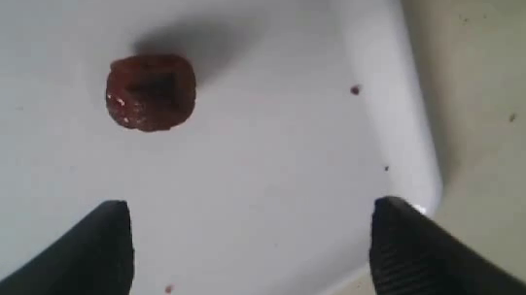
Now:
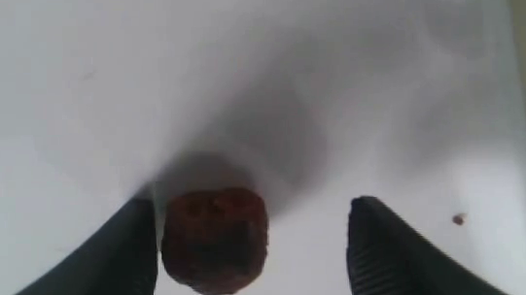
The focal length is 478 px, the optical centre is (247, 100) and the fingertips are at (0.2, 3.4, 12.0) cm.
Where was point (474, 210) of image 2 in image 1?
[368, 80]
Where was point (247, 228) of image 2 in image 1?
[175, 78]
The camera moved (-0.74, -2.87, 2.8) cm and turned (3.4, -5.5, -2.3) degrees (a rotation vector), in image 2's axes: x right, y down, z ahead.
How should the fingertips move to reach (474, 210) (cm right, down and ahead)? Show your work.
In image 1: (368, 80)
Lens distortion: small
With the camera's turn undone = (368, 80) rotated by (-3.4, 5.5, 2.3) degrees = (418, 114)
Parallax in y = 114 - 210 = -96 px
Pixels from centre = 114 - 100 = 14 px
Depth = (focal length * move down - pixels from centre * move ahead) / parallax = (478 * (-2.87) - 14 * 2.8) / (-96) = (-1371.86 - 39.2) / (-96) = -1411.06 / (-96) = 14.7 cm
Right of the camera = (x - centre x) * depth / focal length = (474 - 247) * 14.7 / 478 = 7.0 cm
Down from the camera = (y - centre y) * depth / focal length = (210 - 100) * 14.7 / 478 = 3.4 cm
Offset = (right, down, depth) - fingertips = (7.0, 3.4, 14.7) - (0.2, 3.4, 12.0) = (6.8, 0.0, 2.7) cm
Between the fingers? no
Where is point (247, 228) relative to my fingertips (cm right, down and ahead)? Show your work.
In image 1: (175, 78)
Lens distortion: small
With the camera's turn undone = (175, 78) rotated by (-3.4, 5.5, 2.3) degrees = (222, 105)
Parallax in y = 105 - 228 = -123 px
Pixels from centre = 105 - 100 = 5 px
Depth = (focal length * move down - pixels from centre * move ahead) / parallax = (478 * (-2.87) - 5 * 2.8) / (-123) = (-1371.86 - 14) / (-123) = -1385.86 / (-123) = 11.3 cm
Right of the camera = (x - centre x) * depth / focal length = (247 - 247) * 11.3 / 478 = 0.0 cm
Down from the camera = (y - centre y) * depth / focal length = (228 - 100) * 11.3 / 478 = 3.0 cm
Offset = (right, down, depth) - fingertips = (0.0, 3.0, 11.3) - (0.2, 3.4, 12.0) = (-0.2, -0.4, -0.7) cm
Between the fingers? yes
